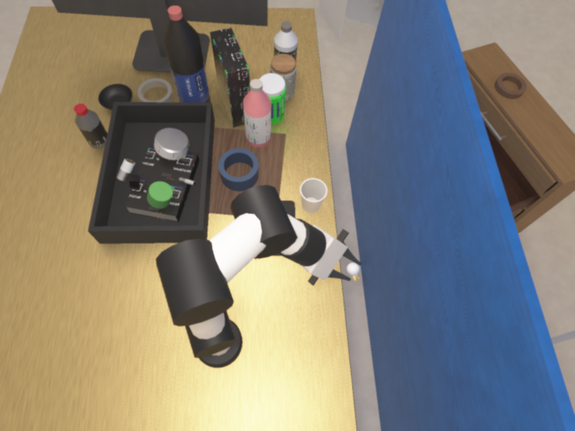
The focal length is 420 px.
Which object, the bulb at (353, 271) or the jar at (285, 71), has more distance to the camera?
jar
what depth is the spot at pixel (246, 18) at
[meters] Just the number.
1.185
whether the spot at pixel (117, 13) is farther from the viewer than the cylinder at (159, 195)
True or false?
True.
Range to the cup at (313, 193) (meters)? Just the number.
1.083
Is it the spot at pixel (159, 243) or the spot at pixel (353, 257) that's farther from the camera?
spot at pixel (159, 243)
